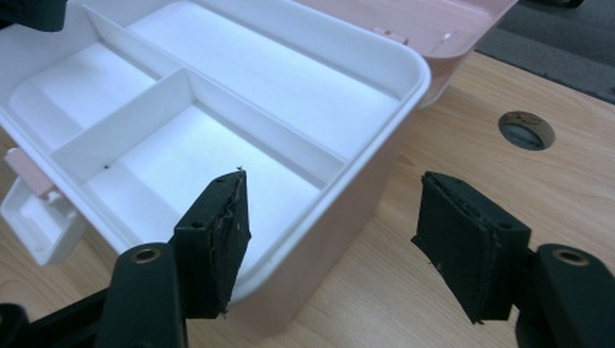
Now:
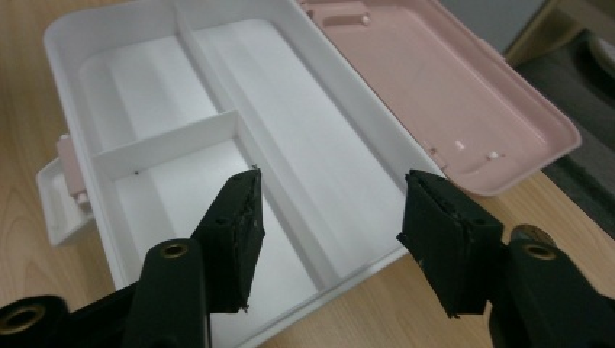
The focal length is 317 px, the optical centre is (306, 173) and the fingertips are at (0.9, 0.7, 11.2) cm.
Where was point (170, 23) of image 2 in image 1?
[90, 32]
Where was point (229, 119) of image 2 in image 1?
[180, 79]
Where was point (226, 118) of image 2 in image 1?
[176, 79]
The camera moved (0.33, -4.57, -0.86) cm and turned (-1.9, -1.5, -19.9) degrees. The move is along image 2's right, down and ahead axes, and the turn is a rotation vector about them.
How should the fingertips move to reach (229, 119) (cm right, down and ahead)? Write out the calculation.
Match in image 1: (180, 79)
Lens distortion: small
With the camera's turn undone = (180, 79) rotated by (1.9, 1.5, 19.9) degrees = (229, 32)
Parallax in y = 32 − 119 = -87 px
Pixels from centre = 32 − 173 = -141 px
Depth = (focal length × move down − pixels from centre × move ahead) / parallax = (317 × (-4.57) − (-141) × (-0.86)) / (-87) = (-1448.69 − 121.26) / (-87) = -1569.95 / (-87) = 18.0 cm
Right of the camera = (x − centre x) × depth / focal length = (229 − 306) × 18.0 / 317 = -4.4 cm
Down from the camera = (y − centre y) × depth / focal length = (119 − 173) × 18.0 / 317 = -3.1 cm
Offset = (right, down, depth) − fingertips = (-4.4, -3.1, 18.0) − (0.9, 0.7, 11.2) = (-5.3, -3.8, 6.8) cm
Would closing now pinch that exact spot? no
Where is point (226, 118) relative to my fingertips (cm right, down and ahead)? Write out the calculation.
Match in image 1: (176, 79)
Lens distortion: small
With the camera's turn undone = (176, 79) rotated by (1.9, 1.5, 19.9) degrees = (225, 31)
Parallax in y = 31 − 118 = -87 px
Pixels from centre = 31 − 173 = -142 px
Depth = (focal length × move down − pixels from centre × move ahead) / parallax = (317 × (-4.57) − (-142) × (-0.86)) / (-87) = (-1448.69 − 122.12) / (-87) = -1570.81 / (-87) = 18.1 cm
Right of the camera = (x − centre x) × depth / focal length = (226 − 306) × 18.1 / 317 = -4.6 cm
Down from the camera = (y − centre y) × depth / focal length = (118 − 173) × 18.1 / 317 = -3.1 cm
Offset = (right, down, depth) − fingertips = (-4.6, -3.1, 18.1) − (0.9, 0.7, 11.2) = (-5.5, -3.8, 6.9) cm
Would closing now pinch that exact spot? no
